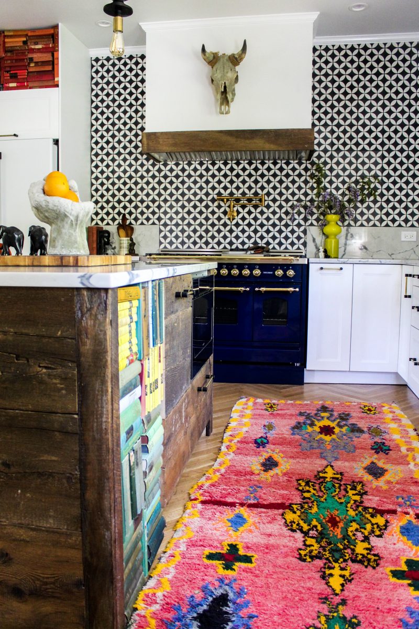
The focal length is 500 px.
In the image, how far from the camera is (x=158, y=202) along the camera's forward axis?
14.6 ft

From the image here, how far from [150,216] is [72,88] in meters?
1.20

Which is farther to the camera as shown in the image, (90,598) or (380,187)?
(380,187)

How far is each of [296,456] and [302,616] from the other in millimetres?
1063

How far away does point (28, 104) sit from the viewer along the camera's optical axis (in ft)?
13.0

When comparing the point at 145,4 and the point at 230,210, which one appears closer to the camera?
the point at 145,4

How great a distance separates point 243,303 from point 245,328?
0.19 metres

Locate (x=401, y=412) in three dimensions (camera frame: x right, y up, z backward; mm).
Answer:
(1150, -587, -2979)

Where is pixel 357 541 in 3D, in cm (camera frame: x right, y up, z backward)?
(47, -72, -157)

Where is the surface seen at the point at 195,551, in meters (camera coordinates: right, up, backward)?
(-0.04, -0.71, -1.50)

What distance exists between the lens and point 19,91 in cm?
399

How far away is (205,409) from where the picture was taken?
2.42m

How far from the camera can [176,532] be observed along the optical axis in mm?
1618

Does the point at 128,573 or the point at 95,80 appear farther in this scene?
the point at 95,80

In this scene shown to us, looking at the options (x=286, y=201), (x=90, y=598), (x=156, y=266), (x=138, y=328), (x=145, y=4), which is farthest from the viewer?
(x=286, y=201)

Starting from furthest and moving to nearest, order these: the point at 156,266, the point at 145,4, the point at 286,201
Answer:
1. the point at 286,201
2. the point at 145,4
3. the point at 156,266

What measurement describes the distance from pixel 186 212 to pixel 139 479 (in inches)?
136

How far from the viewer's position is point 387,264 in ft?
12.0

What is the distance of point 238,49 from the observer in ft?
12.8

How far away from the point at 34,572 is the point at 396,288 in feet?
10.6

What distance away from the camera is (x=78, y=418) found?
1.00 meters

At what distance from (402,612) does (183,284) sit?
116cm

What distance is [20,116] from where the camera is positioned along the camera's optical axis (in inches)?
157
